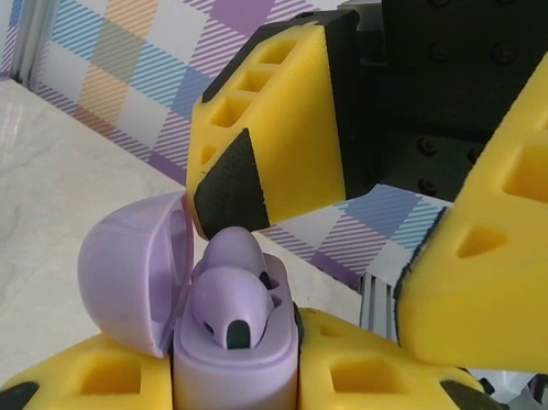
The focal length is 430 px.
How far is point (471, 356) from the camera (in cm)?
6.3
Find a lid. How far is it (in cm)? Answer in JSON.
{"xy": [134, 269], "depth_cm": 6.3}
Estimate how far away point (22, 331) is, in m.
0.397
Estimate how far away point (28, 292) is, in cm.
43.3
